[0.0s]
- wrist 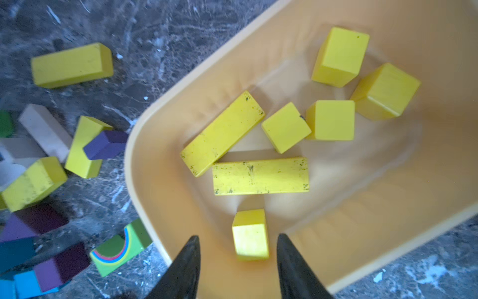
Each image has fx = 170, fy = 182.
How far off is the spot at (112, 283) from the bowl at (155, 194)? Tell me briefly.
I'd say 16.0 centimetres.
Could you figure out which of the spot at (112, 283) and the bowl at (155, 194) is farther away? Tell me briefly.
Farther: the spot at (112, 283)
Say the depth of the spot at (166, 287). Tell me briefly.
It's roughly 6.2 centimetres from the lens.
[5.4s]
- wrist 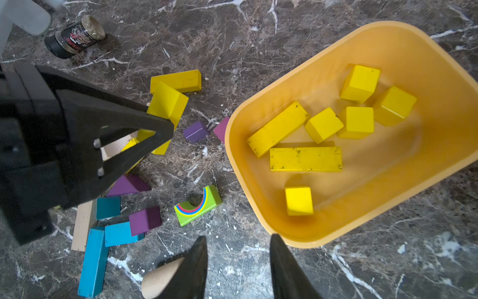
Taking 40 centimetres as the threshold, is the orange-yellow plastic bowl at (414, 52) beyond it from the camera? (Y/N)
N
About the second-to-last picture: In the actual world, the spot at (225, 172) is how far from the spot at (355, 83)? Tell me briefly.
Straight line: 14.8 centimetres.
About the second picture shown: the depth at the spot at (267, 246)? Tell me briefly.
Its depth is about 23.0 centimetres.
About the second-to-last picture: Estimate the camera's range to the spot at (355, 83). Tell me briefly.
Depth: 16.0 centimetres.
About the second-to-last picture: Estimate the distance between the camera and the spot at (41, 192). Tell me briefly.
The spot at (41, 192) sits about 18.5 centimetres away.
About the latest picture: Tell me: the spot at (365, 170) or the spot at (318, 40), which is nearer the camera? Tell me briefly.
The closer one is the spot at (365, 170).
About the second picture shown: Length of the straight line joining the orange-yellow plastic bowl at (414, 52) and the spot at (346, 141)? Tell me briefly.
It comes to 11.3 centimetres.
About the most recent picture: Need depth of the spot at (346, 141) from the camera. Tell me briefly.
Roughly 23.0 centimetres from the viewpoint.
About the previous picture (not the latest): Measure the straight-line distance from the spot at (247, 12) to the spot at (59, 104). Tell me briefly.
24.8 centimetres or so.
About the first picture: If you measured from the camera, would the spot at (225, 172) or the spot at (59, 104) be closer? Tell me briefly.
The spot at (225, 172), I think.
